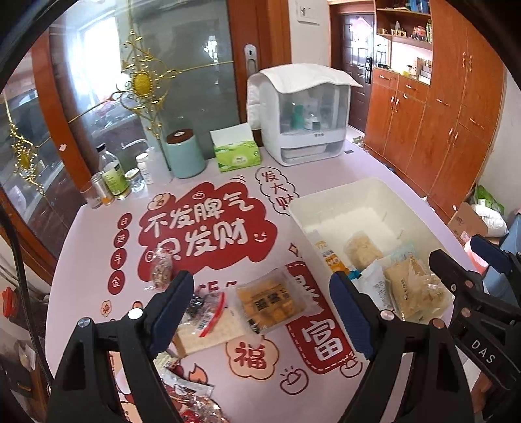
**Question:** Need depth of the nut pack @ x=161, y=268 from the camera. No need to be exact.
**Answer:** 13 inches.

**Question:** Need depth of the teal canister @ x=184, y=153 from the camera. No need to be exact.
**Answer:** 21 inches.

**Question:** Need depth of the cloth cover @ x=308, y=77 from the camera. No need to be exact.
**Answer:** 16 inches.

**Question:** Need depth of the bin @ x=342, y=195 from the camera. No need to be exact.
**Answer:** 15 inches.

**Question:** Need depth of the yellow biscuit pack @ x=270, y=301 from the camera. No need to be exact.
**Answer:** 11 inches.

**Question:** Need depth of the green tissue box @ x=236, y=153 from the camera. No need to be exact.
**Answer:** 22 inches.

